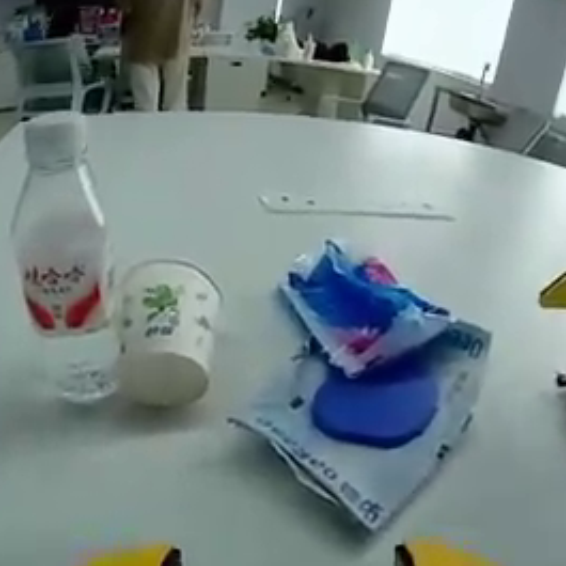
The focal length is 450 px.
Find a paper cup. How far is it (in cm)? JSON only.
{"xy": [163, 340], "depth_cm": 24.9}
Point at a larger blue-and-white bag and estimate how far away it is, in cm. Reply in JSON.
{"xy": [366, 423], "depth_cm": 28.1}
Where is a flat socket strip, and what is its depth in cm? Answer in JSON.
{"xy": [349, 212], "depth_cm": 56.3}
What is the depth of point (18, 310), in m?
0.33
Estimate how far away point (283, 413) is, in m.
0.28
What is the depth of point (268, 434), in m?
0.24
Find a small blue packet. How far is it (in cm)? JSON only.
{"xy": [357, 317], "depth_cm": 33.8}
